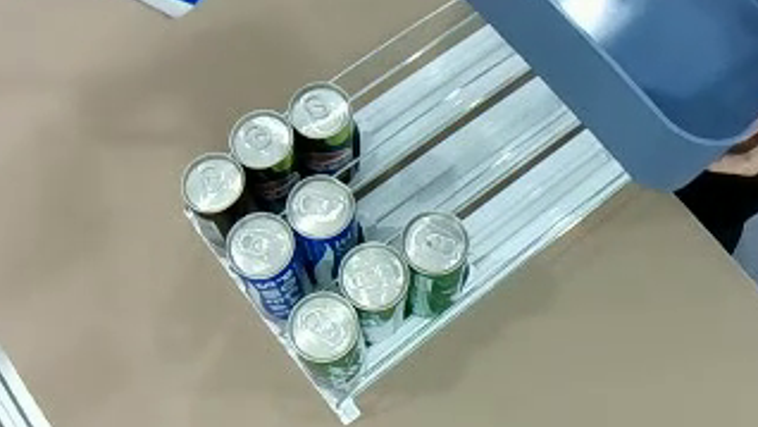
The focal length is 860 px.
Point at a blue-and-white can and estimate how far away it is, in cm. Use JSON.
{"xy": [320, 206], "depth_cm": 63.3}
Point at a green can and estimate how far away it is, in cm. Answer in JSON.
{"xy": [320, 325], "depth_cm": 60.7}
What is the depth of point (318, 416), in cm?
72.6
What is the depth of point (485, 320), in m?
0.763
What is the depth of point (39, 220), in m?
0.756
